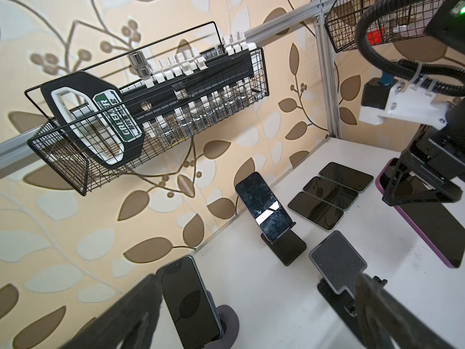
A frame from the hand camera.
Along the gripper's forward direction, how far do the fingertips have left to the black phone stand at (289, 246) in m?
Approx. 0.292 m.
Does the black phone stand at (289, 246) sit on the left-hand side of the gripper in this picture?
No.
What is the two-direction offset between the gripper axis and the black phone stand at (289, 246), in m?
Right: 0.080 m, then down: 0.277 m.
